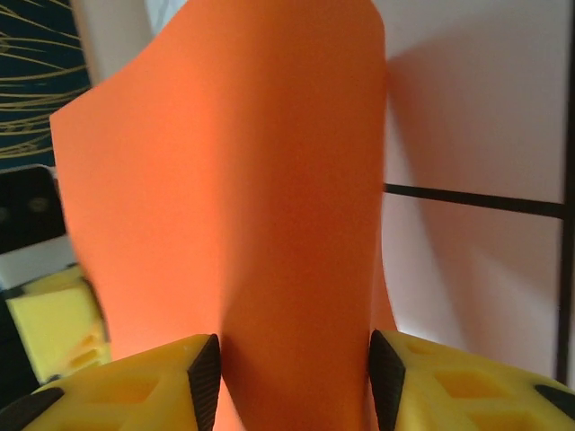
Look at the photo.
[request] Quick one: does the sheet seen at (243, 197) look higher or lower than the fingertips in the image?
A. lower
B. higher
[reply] B.
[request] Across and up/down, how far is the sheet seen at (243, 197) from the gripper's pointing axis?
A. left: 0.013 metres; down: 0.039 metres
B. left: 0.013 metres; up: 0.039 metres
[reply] B.
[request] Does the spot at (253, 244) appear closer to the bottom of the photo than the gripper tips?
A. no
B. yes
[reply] A.
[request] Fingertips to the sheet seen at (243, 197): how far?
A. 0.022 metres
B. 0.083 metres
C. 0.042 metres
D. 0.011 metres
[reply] C.
